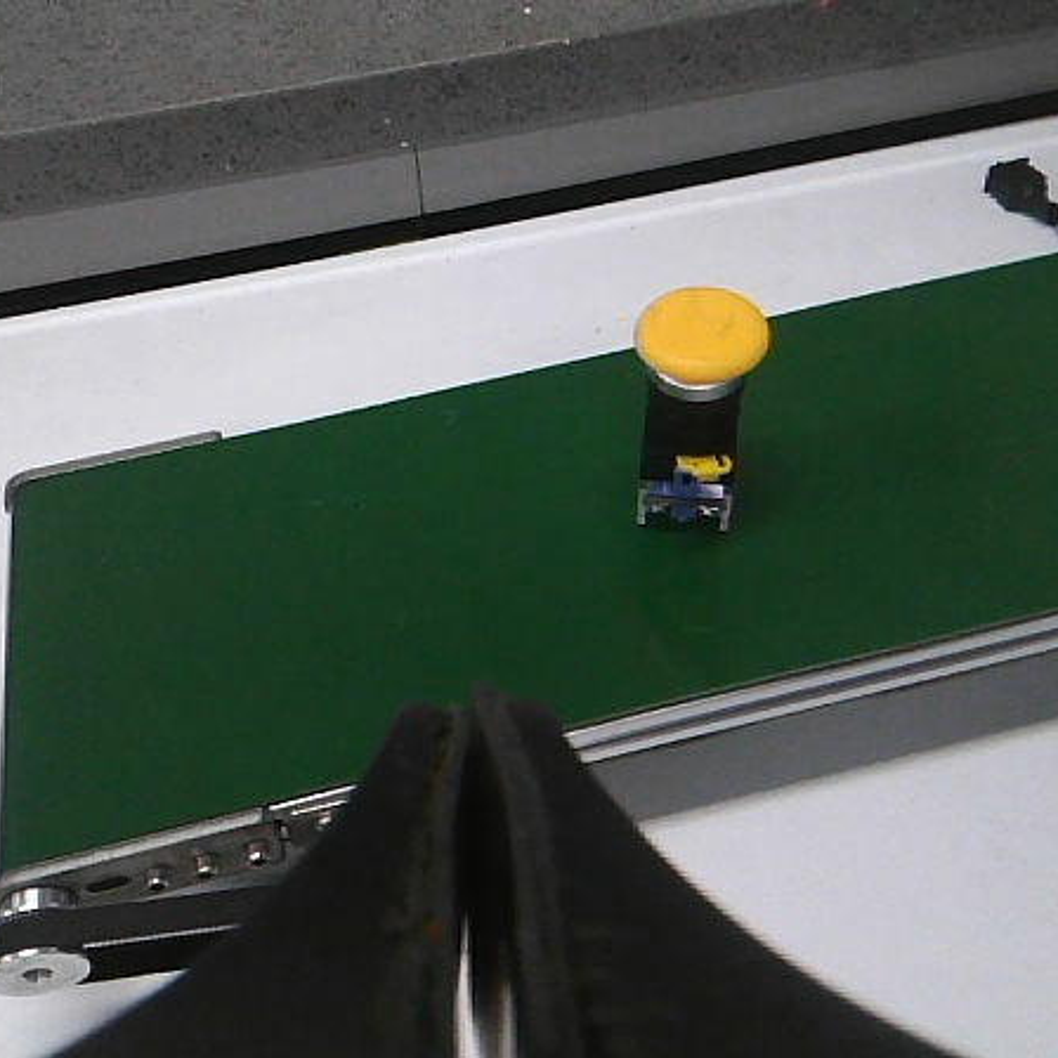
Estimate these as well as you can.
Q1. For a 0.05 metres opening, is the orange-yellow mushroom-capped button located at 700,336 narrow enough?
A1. yes

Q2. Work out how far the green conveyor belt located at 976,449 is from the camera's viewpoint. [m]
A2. roughly 0.39 metres

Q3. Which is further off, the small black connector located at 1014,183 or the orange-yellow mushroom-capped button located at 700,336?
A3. the small black connector

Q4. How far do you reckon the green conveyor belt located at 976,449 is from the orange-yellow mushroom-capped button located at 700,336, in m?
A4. roughly 0.13 metres

